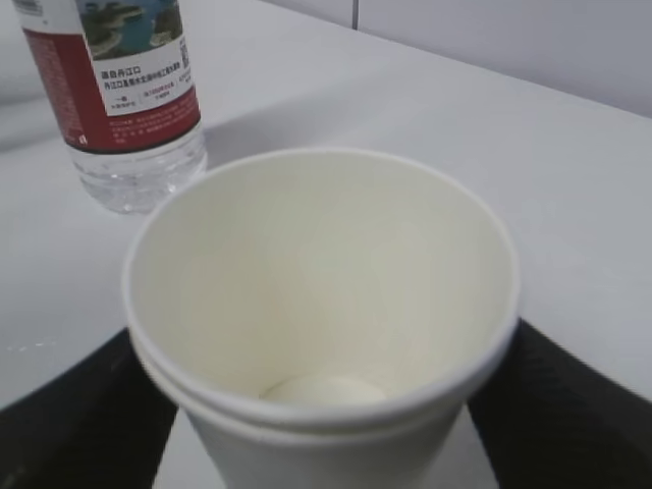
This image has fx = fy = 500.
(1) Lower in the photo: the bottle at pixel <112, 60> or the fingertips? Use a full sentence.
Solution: The fingertips are lower in the photo.
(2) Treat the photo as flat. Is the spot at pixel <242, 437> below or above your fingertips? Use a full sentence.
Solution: In the photo, the spot at pixel <242, 437> is below the fingertips.
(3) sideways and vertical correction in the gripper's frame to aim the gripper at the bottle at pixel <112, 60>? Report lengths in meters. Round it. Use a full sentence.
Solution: Aligning the claw with the bottle at pixel <112, 60> in the gripper's frame takes 0.08 meters to the left and 0.05 meters up.
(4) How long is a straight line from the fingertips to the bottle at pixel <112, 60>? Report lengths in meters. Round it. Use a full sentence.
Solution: The distance separating the bottle at pixel <112, 60> from the fingertips is 0.15 meters.
